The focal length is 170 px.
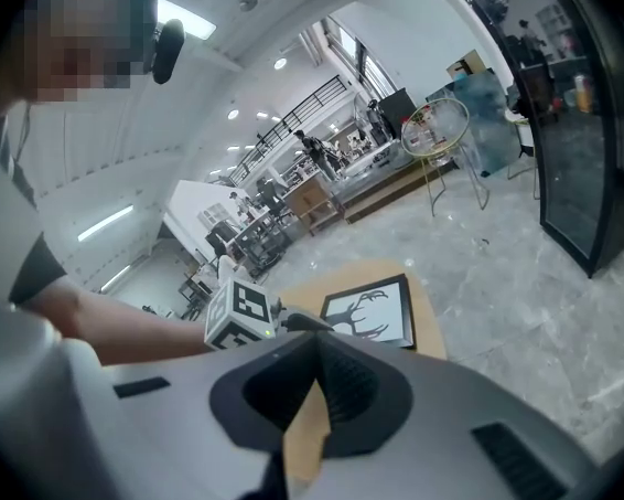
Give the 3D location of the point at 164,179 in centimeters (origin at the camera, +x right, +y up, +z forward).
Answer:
(-329.7, 156.5, 281.6)

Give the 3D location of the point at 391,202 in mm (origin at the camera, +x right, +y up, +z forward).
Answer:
(958, 568, 1826)

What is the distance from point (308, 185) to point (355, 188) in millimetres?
740

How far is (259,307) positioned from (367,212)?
203.0 cm

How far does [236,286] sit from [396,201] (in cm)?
202.7

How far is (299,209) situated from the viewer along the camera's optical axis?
254.4 cm

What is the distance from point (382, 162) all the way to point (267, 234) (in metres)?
2.470

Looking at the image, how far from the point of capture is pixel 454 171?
4.555ft

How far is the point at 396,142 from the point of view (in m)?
1.832

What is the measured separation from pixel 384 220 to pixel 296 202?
1.378 metres

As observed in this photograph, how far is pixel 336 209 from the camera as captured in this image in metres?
2.468

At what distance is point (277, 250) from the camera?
309.6cm

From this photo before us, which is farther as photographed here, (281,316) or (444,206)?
(444,206)

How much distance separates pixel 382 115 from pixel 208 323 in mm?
3218

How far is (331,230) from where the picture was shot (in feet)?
7.984

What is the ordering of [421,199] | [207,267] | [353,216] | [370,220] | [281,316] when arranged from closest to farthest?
1. [281,316]
2. [421,199]
3. [370,220]
4. [353,216]
5. [207,267]

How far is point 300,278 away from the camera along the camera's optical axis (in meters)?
1.843

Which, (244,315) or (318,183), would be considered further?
(318,183)

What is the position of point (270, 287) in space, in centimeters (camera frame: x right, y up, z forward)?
(-56.6, -51.5, 220.4)

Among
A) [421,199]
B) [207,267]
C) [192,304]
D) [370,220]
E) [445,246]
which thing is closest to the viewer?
[445,246]

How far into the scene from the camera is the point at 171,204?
3543 mm

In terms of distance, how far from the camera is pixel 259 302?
0.690ft
